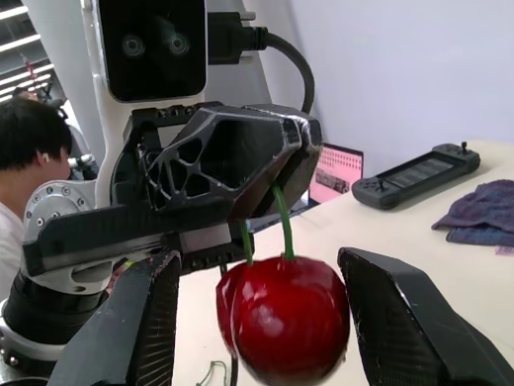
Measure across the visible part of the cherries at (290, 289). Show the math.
True size ~ 3.1 cm
Edge pixels: (222, 336), (327, 265)
Size in the image = sqrt((327 - 222)**2 + (336 - 265)**2) = 127 px
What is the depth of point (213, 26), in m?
0.163
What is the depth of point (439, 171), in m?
0.641
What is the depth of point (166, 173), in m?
0.118
